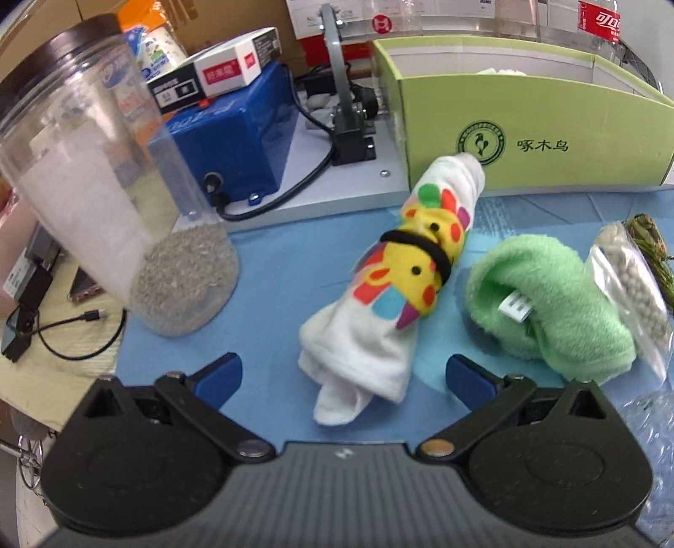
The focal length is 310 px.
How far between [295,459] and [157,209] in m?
0.144

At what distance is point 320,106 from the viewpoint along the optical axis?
13.46 inches

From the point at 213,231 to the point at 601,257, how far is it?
0.698 ft

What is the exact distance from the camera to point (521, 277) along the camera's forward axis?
12.3cm

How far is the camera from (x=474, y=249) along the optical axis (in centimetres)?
19.6

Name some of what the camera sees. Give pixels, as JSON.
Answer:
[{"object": "black elastic band", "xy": [424, 245]}]

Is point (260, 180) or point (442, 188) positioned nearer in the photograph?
point (442, 188)

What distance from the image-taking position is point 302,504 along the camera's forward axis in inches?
1.70

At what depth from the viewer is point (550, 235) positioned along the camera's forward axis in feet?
0.628

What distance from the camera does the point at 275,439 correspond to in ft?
0.484

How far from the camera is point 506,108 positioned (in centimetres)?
15.5

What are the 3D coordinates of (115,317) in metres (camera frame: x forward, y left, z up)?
(0.230, 0.213, -0.034)

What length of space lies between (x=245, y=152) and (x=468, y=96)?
0.163m

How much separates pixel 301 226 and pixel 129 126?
150 millimetres

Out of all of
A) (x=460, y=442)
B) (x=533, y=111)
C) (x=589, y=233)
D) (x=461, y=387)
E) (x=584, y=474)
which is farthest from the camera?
(x=589, y=233)

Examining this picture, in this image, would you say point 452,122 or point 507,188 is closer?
point 452,122

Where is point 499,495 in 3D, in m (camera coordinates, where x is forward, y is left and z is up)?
(0.041, -0.027, -0.038)

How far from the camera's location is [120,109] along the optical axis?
100 mm
